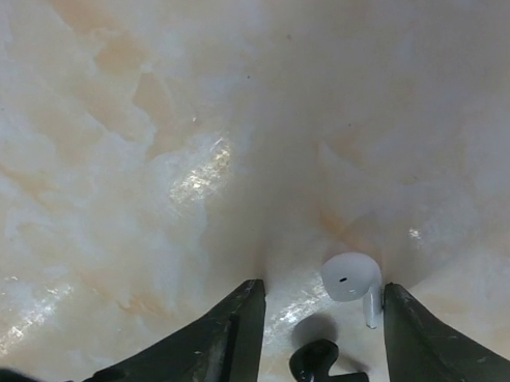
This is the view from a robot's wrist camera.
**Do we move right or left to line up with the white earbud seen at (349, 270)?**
right

